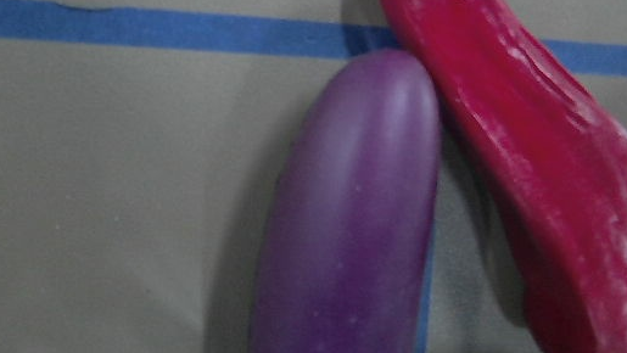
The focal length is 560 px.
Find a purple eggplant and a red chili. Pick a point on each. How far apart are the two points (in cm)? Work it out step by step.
Purple eggplant: at (350, 223), depth ≈ 13.1 cm
Red chili: at (565, 174), depth ≈ 14.2 cm
Difference across the image ≈ 5.6 cm
Depth difference = 14.2 − 13.1 = 1.1 cm
Distance = √(difference across the image² + depth difference²) = √(5.6² + 1.1²) = 5.7 cm
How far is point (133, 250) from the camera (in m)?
0.150
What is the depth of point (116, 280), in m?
0.149
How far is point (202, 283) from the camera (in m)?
0.155
